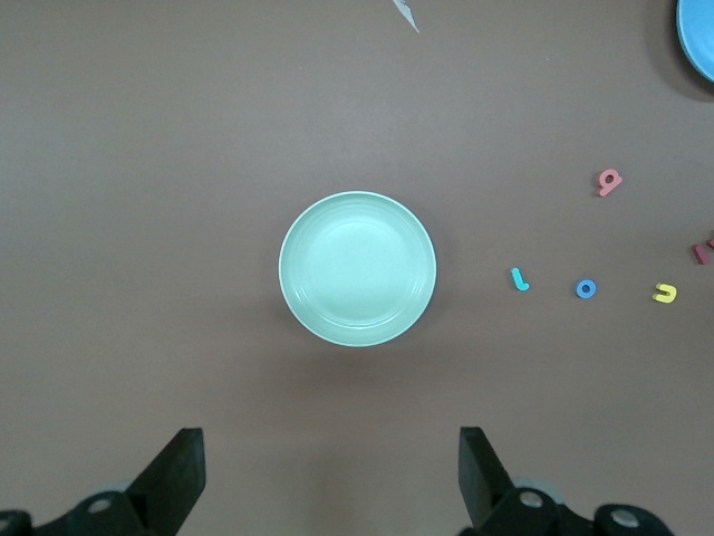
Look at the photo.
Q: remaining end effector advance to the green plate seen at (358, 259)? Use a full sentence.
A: For the fingertips to be even with the green plate seen at (358, 259), the arm must advance 0.404 m.
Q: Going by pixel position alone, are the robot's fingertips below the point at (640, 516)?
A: No.
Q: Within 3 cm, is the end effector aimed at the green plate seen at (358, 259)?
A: no
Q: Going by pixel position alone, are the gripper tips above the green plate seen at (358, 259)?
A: No.
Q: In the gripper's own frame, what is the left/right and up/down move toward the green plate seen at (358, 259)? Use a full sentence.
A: The alignment correction needed for the green plate seen at (358, 259) in the end effector's frame is 0.007 m to the right and 0.044 m up.
